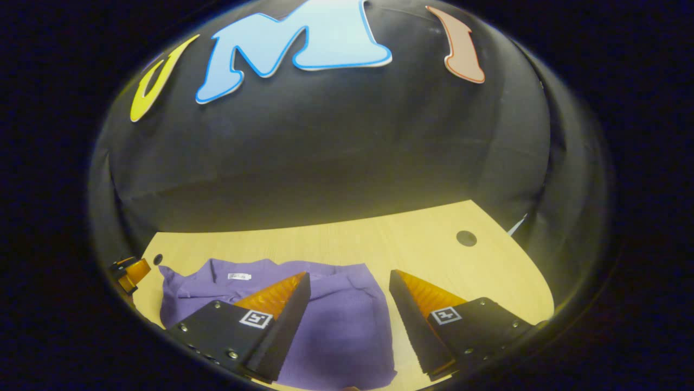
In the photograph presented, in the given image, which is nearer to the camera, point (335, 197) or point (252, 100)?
point (252, 100)

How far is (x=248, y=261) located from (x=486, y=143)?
650 mm

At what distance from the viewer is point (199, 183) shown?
11.14 inches

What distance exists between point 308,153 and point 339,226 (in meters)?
0.20

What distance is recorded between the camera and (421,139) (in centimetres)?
29.9

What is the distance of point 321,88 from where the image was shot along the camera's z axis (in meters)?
0.22

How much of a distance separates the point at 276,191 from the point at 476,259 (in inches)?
16.88

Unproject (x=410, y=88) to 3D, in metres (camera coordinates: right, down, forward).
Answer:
(0.107, -0.218, 0.229)

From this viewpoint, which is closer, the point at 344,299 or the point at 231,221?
the point at 344,299

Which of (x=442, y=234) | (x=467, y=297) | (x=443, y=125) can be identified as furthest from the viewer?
(x=442, y=234)

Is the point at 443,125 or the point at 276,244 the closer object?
the point at 443,125

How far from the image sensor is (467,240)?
1.003ft

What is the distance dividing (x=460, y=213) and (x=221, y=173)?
0.57 metres

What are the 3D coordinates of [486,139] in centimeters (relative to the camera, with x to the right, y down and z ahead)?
(35.6, -17.7, 31.5)

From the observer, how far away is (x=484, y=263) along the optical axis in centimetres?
24.2

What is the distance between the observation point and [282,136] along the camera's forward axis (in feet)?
0.85

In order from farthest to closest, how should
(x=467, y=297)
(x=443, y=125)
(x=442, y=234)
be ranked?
(x=442, y=234)
(x=443, y=125)
(x=467, y=297)

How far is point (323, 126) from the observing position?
0.26 meters

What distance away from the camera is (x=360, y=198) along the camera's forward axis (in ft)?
1.19

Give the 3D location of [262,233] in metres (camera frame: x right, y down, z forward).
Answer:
(-0.204, 0.091, 0.376)

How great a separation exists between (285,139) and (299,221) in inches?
8.23

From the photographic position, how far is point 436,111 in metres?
0.26

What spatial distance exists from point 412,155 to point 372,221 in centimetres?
18.8
